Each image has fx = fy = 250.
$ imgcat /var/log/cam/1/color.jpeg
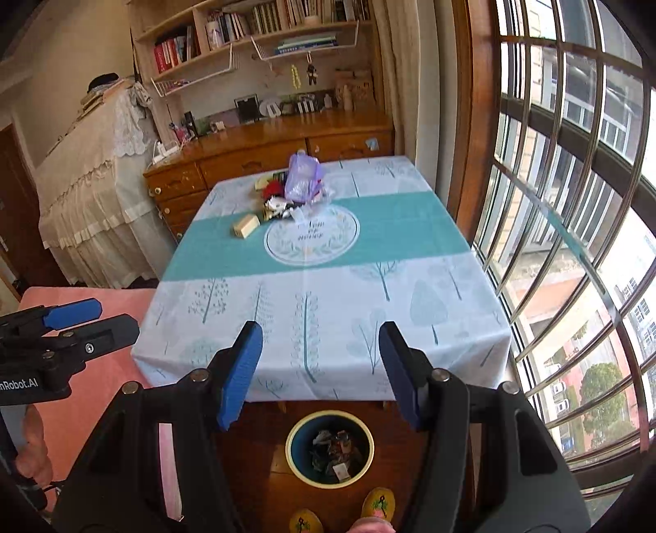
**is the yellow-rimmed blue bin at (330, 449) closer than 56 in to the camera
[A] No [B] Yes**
B

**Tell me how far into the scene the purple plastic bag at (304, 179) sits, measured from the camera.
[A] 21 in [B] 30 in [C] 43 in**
A

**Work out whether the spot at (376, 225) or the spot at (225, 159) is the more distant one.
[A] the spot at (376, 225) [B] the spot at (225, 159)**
B

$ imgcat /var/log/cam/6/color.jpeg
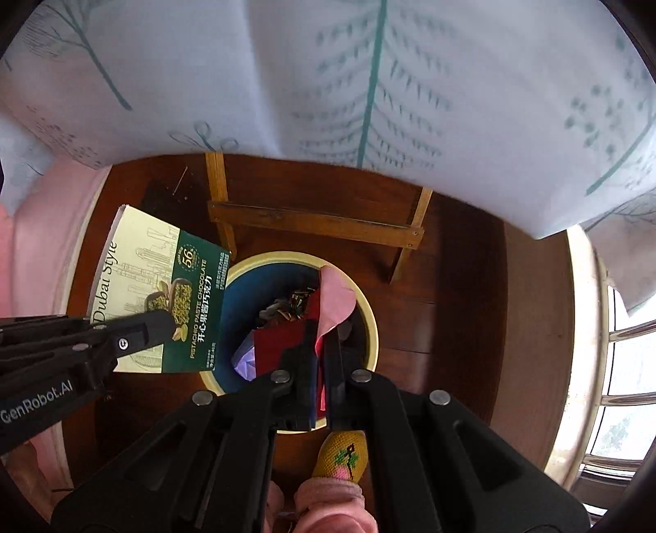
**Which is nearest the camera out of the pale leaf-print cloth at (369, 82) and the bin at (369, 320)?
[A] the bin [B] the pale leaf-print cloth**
B

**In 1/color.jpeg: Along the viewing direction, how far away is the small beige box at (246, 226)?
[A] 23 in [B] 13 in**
A

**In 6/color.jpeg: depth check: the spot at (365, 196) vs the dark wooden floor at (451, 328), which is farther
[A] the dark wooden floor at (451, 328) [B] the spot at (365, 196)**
B

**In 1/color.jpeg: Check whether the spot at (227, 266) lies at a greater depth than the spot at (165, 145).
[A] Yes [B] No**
B

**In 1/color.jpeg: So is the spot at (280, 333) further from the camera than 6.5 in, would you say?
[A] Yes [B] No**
A

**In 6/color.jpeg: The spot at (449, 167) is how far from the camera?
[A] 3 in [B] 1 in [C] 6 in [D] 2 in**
A

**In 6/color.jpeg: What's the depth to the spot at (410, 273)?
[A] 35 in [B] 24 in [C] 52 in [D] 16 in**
B

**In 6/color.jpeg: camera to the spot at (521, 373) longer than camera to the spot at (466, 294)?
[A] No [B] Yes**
A

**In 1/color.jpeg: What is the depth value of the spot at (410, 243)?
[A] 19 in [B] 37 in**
A

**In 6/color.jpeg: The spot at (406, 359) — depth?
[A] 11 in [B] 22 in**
B

